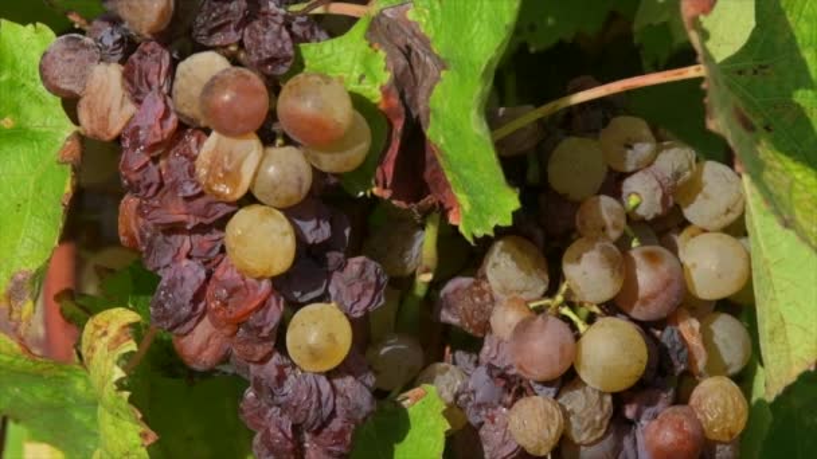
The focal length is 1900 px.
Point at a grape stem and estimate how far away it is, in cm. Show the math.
Position in the image: (598, 94)
Endpoints: (493, 132), (700, 65)
Size in pixels = sqrt((700 - 493)^2 + (132 - 65)^2) = 218 px
Actual size ≈ 4.6 cm
Depth = focal length * actual size / size in pixels = 1900 * 4.6 / 218 = 40.1 cm
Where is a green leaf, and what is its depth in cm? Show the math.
Position in the image: (781, 293)
Endpoints: (751, 180), (792, 381)
Size in pixels = sqrt((792 - 751)^2 + (381 - 180)^2) = 205 px
Actual size ≈ 4.3 cm
Depth = focal length * actual size / size in pixels = 1900 * 4.3 / 205 = 39.9 cm
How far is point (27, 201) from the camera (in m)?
0.420
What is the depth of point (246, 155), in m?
0.380
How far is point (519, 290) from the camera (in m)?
0.411
